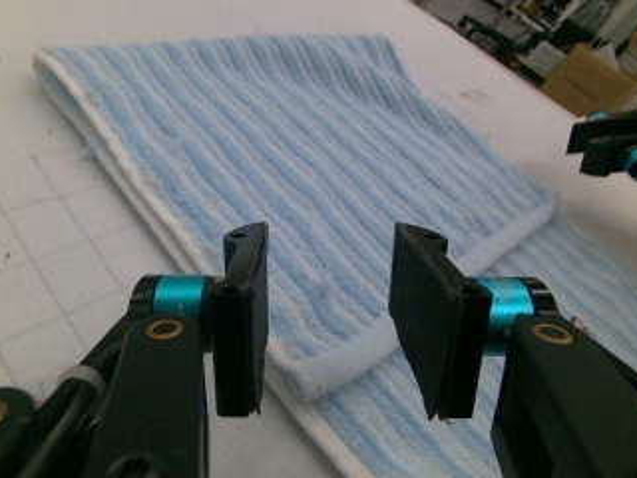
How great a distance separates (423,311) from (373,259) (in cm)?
11.4

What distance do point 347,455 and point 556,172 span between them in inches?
13.35

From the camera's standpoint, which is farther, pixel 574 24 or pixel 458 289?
pixel 574 24

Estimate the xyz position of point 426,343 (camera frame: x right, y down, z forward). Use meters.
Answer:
(0.021, 0.020, 0.084)

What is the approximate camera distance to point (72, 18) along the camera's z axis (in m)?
0.235

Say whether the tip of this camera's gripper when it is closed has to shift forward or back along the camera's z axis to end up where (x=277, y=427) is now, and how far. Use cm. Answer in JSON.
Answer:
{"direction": "forward", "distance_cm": 2.0}

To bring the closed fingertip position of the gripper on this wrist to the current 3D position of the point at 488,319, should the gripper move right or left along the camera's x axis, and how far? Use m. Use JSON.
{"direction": "right", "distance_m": 0.027}

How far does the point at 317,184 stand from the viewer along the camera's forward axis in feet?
0.730

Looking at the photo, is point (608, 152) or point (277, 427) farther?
point (608, 152)

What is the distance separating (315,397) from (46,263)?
9.9 centimetres

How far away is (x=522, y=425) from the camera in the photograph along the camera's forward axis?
71 millimetres

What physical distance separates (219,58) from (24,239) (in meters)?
0.173

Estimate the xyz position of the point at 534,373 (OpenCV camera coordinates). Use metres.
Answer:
(0.031, 0.019, 0.064)

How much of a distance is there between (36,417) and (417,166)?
25.8 centimetres

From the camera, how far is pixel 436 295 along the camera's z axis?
81 millimetres

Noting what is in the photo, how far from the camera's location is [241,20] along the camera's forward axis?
0.326 m

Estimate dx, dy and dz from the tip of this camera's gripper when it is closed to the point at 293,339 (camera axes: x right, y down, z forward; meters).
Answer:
(-0.011, 0.029, 0.040)

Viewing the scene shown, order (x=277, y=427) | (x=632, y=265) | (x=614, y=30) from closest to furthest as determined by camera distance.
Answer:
1. (x=277, y=427)
2. (x=632, y=265)
3. (x=614, y=30)

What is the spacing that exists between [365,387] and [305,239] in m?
0.067

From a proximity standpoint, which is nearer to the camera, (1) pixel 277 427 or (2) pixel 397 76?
(1) pixel 277 427

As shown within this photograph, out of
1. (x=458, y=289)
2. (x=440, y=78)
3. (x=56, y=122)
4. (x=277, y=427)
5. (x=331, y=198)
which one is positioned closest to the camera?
(x=458, y=289)

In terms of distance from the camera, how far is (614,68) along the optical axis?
259.4 cm

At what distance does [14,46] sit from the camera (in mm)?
199

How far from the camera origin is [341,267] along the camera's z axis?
188mm

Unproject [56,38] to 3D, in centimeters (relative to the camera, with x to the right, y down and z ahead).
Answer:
(-13.9, -10.6, 21.7)

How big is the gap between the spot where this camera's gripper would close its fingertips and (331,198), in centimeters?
11.1

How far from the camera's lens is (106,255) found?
0.481 ft
